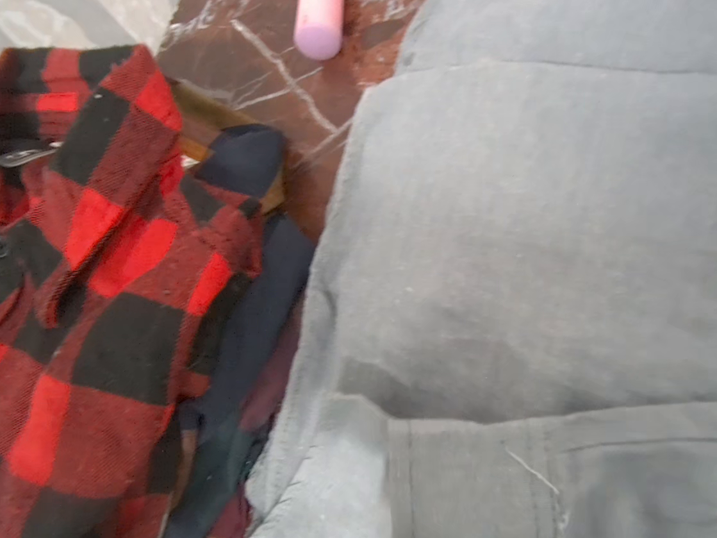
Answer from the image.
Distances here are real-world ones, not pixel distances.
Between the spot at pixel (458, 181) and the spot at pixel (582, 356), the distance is 7.9 cm.
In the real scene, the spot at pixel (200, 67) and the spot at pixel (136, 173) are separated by 16.6 cm, point to point.
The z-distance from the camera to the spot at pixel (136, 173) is 19.6 cm.
